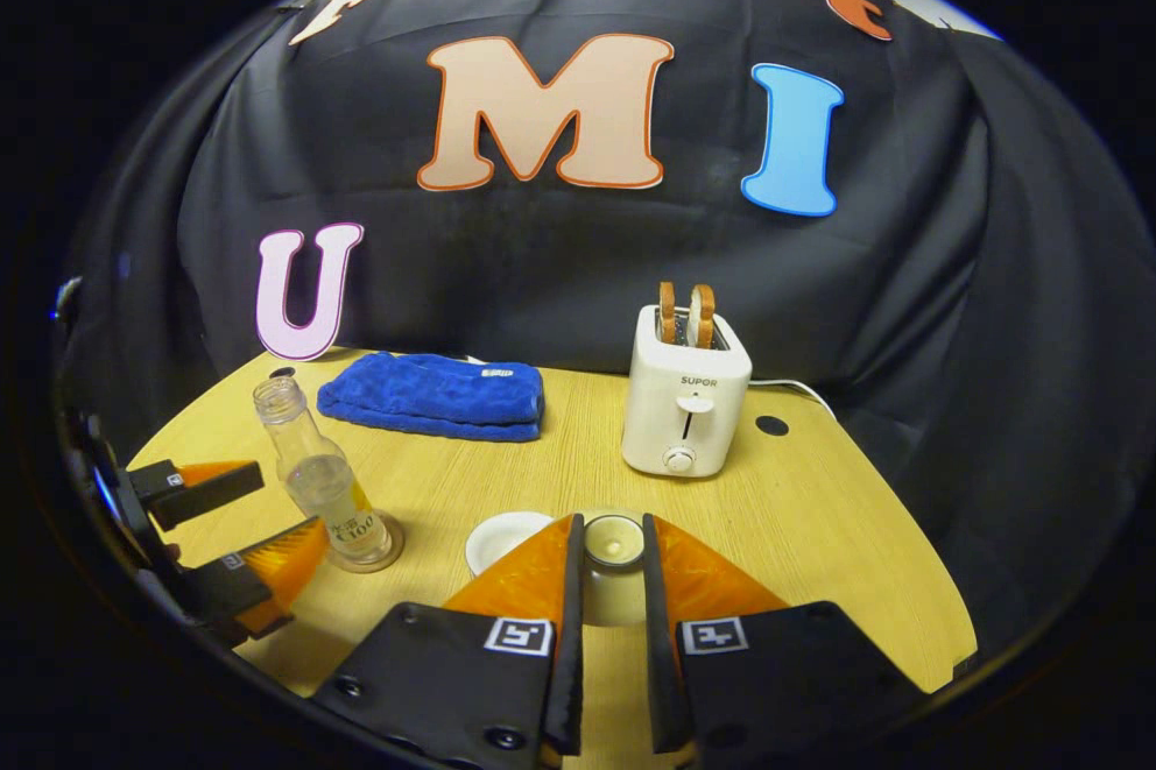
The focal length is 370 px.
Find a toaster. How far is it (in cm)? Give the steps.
Pixel: (689, 381)
Opposite edges: (629, 386), (741, 401)
Size in pixels = sqrt((741 - 629)^2 + (401 - 386)^2) = 113 px
Physical size: about 12.3 cm
Distance = focal length * physical size / size in pixels = 370 * 12.3 / 113 = 40.3 cm
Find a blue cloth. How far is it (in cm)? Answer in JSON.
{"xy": [414, 393], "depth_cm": 49.4}
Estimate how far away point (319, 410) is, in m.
0.442
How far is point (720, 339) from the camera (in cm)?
47.7
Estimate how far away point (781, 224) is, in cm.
53.1
